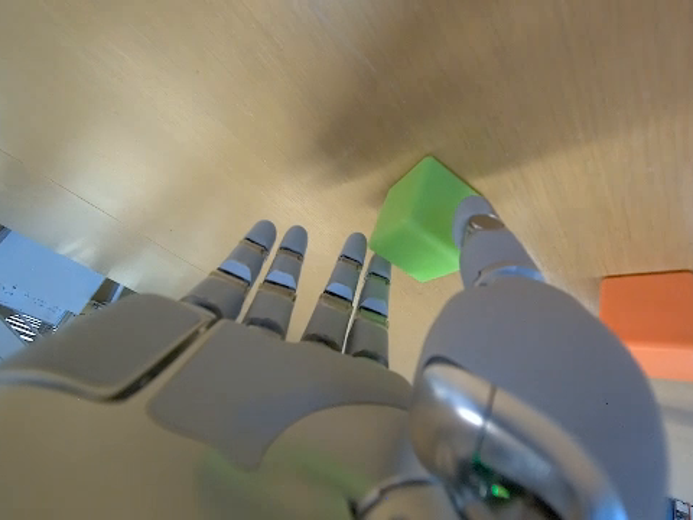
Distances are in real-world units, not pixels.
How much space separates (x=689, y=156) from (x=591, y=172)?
0.03 metres

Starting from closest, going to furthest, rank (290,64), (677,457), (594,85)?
1. (594,85)
2. (290,64)
3. (677,457)

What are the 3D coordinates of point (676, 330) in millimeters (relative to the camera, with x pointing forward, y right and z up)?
(147, 166, -32)

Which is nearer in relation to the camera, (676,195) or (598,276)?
(676,195)

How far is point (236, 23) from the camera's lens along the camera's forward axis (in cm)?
15.3

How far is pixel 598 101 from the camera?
116 millimetres

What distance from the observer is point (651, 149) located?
0.12m

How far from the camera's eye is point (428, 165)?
162 mm

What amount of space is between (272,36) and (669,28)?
14.7 centimetres

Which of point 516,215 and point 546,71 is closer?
point 546,71

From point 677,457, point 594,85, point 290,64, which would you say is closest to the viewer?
point 594,85

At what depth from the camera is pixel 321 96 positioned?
0.17 metres

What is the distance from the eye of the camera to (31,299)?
3.60 m

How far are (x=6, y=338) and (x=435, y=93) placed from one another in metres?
5.12

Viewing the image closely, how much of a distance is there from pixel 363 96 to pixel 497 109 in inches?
2.44

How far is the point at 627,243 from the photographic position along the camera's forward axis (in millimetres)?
162

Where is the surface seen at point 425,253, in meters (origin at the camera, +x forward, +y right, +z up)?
(0.155, 0.039, 0.003)

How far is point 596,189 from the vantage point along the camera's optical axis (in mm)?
145

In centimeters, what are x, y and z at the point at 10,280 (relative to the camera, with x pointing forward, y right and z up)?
(352.1, -336.8, -20.1)

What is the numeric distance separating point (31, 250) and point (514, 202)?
4794 mm

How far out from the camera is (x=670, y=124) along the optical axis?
112 millimetres

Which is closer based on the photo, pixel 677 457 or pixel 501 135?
pixel 501 135

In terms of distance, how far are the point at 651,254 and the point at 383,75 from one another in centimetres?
16.7
